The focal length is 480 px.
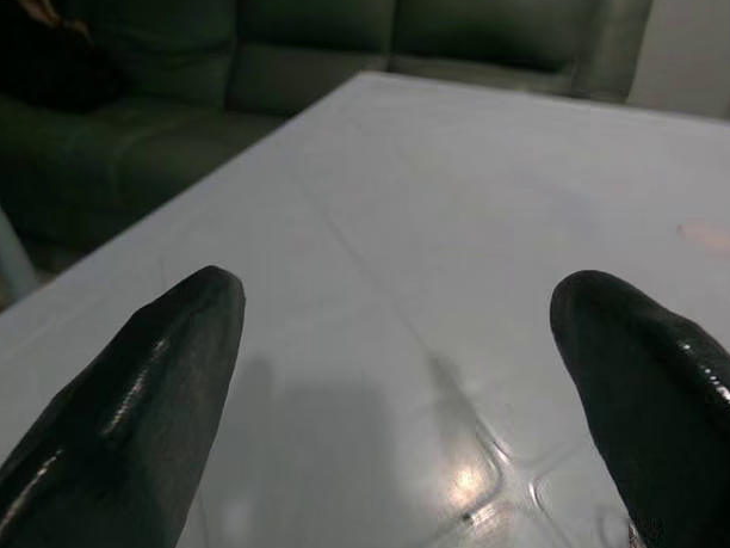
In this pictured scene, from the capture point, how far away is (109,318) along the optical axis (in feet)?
0.773

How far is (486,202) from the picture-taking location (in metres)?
0.395

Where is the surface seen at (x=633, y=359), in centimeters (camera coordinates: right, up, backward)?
(4.2, -1.3, -7.6)

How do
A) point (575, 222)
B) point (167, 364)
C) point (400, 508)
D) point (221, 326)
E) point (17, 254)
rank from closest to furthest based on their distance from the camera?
point (167, 364) → point (221, 326) → point (400, 508) → point (575, 222) → point (17, 254)

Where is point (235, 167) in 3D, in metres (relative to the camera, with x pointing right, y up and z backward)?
(-0.110, 0.090, -0.407)

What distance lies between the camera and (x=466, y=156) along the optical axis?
0.482 m

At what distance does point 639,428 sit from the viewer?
2.97 inches

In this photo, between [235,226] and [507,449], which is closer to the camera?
[507,449]

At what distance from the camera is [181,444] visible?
0.232 ft

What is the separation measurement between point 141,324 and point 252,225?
262mm

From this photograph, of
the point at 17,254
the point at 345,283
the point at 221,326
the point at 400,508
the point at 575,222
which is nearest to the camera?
the point at 221,326

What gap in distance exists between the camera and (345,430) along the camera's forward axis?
197mm

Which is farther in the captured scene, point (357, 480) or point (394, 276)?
point (394, 276)

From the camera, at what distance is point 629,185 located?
0.453 metres

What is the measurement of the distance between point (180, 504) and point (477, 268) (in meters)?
0.260

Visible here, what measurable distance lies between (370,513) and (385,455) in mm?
24

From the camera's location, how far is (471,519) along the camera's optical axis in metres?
0.170

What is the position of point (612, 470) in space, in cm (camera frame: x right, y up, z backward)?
(4.2, -3.3, -8.3)

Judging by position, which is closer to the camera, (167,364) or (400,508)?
(167,364)

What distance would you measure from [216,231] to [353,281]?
0.102 m

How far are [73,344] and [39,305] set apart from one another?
38 millimetres

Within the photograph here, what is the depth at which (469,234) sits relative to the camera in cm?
34.5
